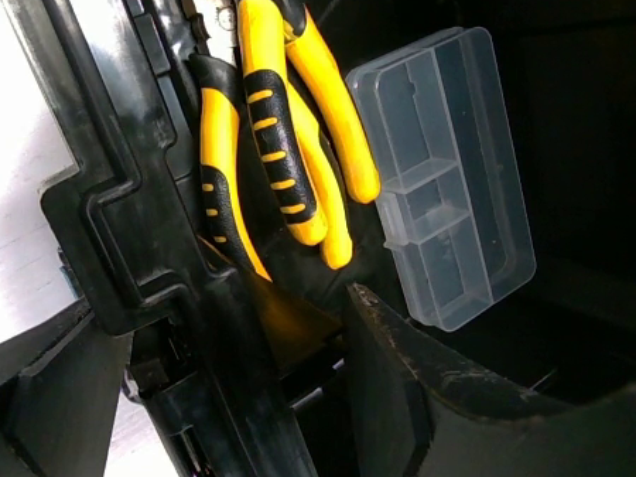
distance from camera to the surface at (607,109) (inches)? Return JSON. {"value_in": 8.6}
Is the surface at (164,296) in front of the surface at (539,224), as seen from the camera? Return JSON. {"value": true}
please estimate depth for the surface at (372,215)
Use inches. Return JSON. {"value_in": 9.8}
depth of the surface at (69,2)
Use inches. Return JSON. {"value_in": 3.4}
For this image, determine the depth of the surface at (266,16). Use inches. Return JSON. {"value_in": 6.8}
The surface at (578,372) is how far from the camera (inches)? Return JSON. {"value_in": 8.9}
